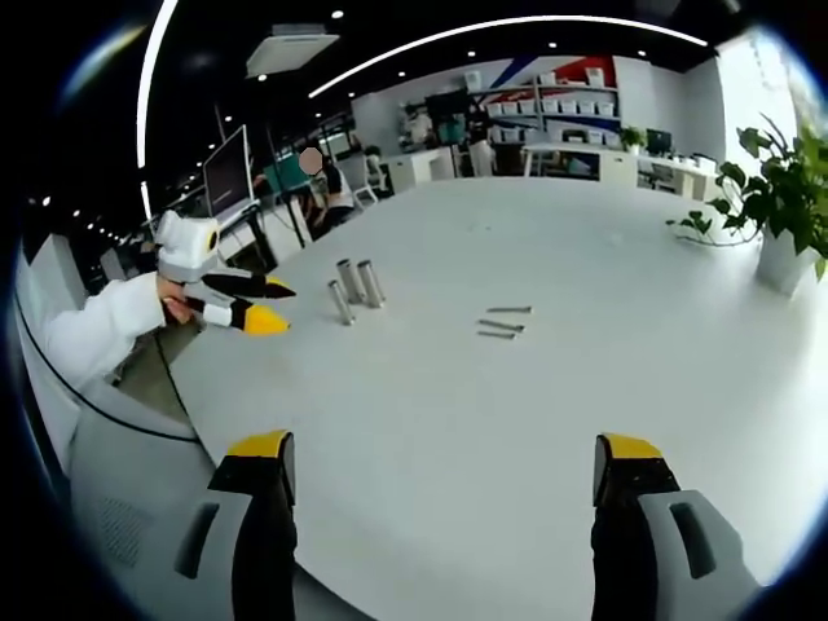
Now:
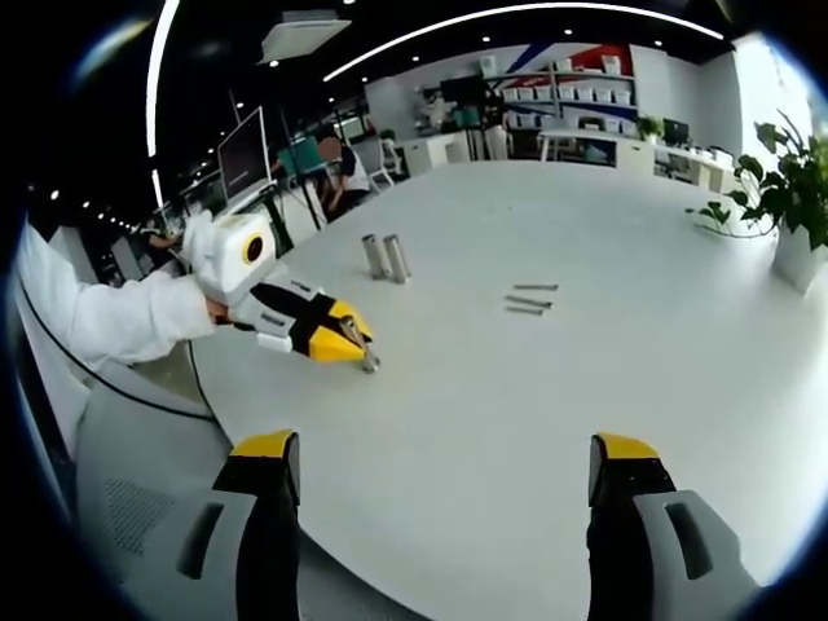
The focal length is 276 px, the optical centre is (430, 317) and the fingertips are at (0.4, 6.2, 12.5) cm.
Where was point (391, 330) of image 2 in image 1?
[366, 356]
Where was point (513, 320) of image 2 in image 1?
[487, 343]
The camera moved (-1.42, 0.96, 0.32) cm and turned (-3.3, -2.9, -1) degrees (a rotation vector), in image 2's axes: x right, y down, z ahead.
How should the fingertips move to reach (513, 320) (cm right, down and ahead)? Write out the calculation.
Same point in image 1: (487, 343)
Lens distortion: too large to triangulate
Depth ~ 27.2 cm
Right of the camera ~ 8.4 cm
Down from the camera ~ 0.3 cm
From the fingertips = (right, down, depth) - fingertips = (8.4, 0.3, 27.2) - (0.4, 6.2, 12.5) = (8.0, -5.9, 14.7) cm
Between the fingers? no
